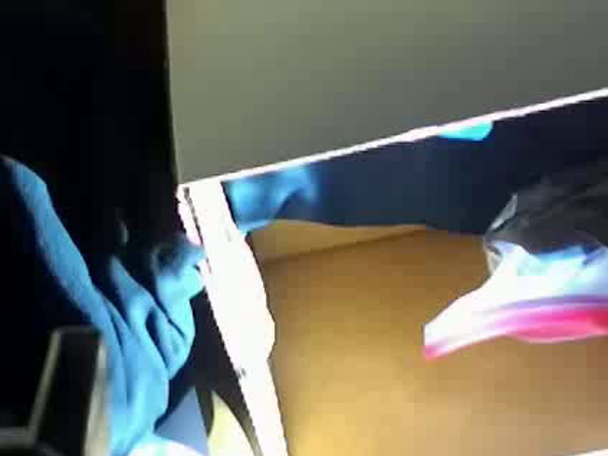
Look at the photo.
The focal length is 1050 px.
Depth comparison between the point at column 541, row 45 and the point at column 588, row 409: which is farther? The point at column 588, row 409 is further.
farther from camera: the point at column 548, row 43 or the point at column 289, row 230? The point at column 289, row 230, by depth.
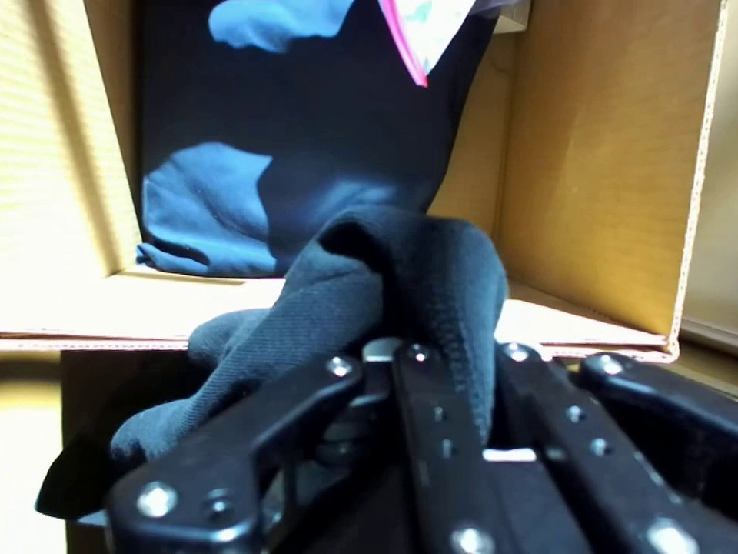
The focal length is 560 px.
Depth comparison between the point at column 101, row 153 and the point at column 2, row 493: which is farther? The point at column 2, row 493 is further.
farther from camera: the point at column 599, row 230 or the point at column 31, row 382? The point at column 31, row 382, by depth.
